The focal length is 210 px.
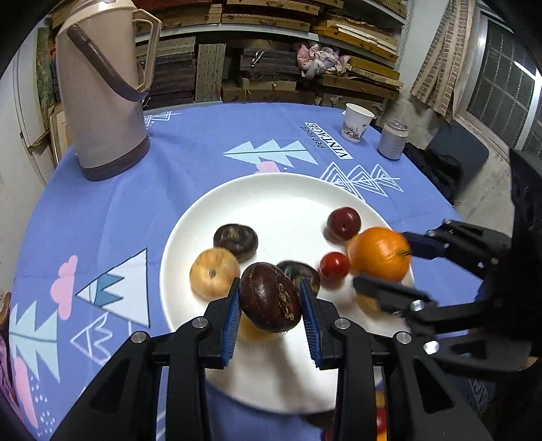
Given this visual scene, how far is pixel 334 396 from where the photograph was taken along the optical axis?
0.389ft

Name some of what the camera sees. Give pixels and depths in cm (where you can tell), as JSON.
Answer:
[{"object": "paper cup", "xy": [356, 123], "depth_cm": 41.2}, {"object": "small red tomato", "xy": [334, 265], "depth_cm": 19.1}, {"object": "tan fruit", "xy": [214, 272], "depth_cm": 16.3}, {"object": "red plum", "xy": [344, 223], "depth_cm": 21.7}, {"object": "dark brown fruit", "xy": [270, 303], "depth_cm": 9.6}, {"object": "thermos", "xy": [102, 85]}]

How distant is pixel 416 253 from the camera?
0.137m

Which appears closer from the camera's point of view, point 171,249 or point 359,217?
point 171,249

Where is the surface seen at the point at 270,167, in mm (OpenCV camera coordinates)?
(-2, -105, 331)

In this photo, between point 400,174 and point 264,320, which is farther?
point 400,174

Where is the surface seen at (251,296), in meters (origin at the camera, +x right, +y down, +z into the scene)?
(-0.010, 0.032, 0.096)

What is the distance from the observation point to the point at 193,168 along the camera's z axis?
30.5cm

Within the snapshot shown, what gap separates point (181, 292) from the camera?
0.163 meters

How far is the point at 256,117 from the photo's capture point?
45.6cm

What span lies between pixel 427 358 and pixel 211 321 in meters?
0.090

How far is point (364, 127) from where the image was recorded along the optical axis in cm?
41.6

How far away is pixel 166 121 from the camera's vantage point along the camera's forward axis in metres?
0.398

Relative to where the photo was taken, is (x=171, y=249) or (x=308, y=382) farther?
(x=171, y=249)

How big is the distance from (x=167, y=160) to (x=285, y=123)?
29.1cm

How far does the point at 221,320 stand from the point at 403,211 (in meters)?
0.349

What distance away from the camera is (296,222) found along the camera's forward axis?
0.249m

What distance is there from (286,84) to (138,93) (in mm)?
1174
